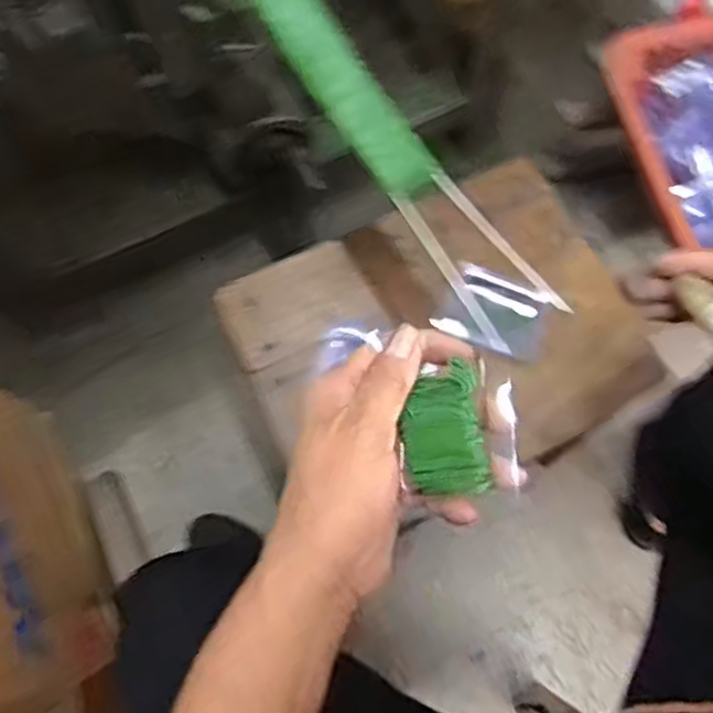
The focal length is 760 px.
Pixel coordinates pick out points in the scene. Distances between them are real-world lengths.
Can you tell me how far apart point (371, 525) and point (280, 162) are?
2.175 ft

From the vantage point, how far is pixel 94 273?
3.403 feet

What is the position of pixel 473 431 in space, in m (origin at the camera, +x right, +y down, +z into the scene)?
(0.054, 0.032, 0.349)

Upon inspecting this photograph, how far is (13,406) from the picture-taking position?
0.767 meters

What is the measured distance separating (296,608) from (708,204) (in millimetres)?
730

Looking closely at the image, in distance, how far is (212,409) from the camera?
1123 mm

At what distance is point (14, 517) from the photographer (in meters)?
0.680

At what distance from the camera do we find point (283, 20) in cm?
50.3

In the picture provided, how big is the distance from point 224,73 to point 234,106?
0.049m

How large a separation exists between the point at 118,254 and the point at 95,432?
0.234m

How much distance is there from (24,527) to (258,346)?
0.239m

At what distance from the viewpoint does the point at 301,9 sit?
50.6cm

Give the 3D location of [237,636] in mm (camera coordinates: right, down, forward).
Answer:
(-42, 102, 310)

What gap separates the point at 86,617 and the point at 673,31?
0.897m

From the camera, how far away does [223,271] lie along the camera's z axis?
3.612ft

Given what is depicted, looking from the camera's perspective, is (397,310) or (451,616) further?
(451,616)

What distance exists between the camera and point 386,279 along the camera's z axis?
674 mm

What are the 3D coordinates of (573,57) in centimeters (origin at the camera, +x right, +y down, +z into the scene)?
(42.7, -58.8, 138.9)

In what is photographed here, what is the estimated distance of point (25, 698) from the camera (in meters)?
0.586
